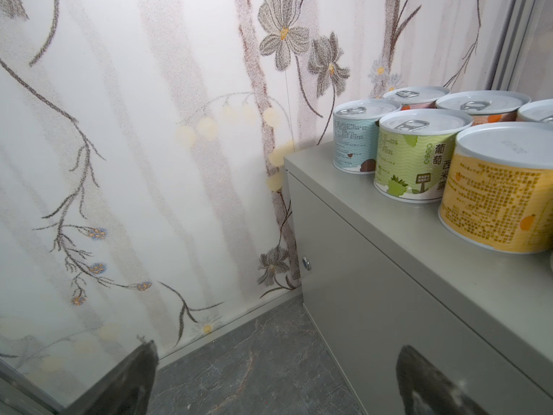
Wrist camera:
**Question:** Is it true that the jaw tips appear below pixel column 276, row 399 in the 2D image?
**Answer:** no

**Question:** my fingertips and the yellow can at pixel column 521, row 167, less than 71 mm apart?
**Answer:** no

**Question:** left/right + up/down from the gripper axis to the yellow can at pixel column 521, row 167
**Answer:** right by 146 mm and up by 47 mm

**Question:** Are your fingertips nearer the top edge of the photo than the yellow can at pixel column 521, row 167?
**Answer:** no

